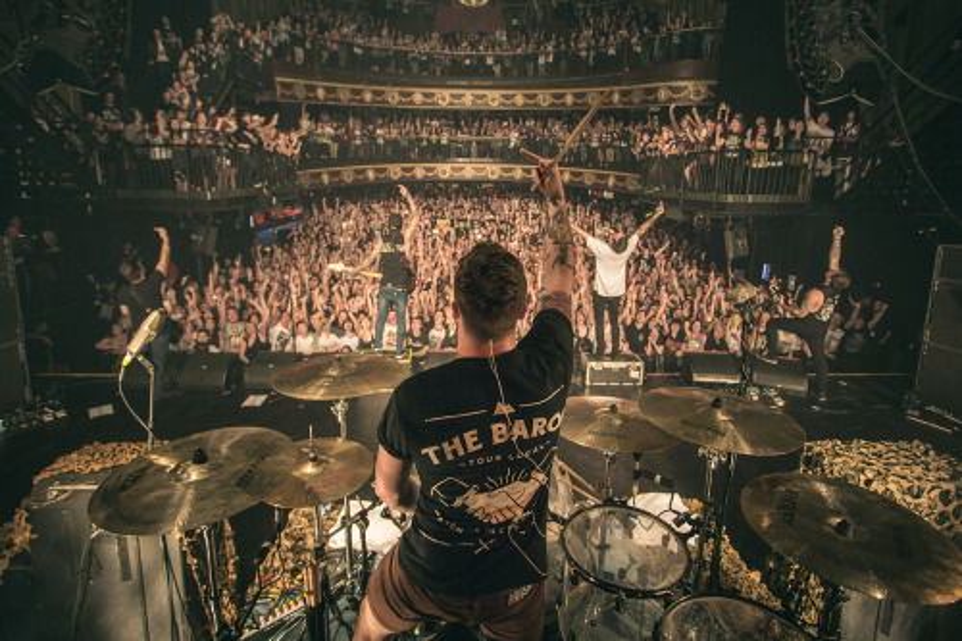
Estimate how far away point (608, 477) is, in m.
3.354
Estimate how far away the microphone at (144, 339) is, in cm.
266.1
